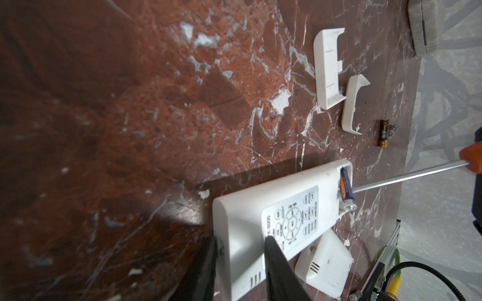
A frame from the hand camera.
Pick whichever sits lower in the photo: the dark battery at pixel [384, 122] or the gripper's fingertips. the gripper's fingertips
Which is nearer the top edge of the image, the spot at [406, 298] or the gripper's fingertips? the gripper's fingertips
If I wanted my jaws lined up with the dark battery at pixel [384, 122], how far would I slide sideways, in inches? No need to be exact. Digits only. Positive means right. 9
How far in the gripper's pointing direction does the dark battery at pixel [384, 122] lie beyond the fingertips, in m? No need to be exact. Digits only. 0.20
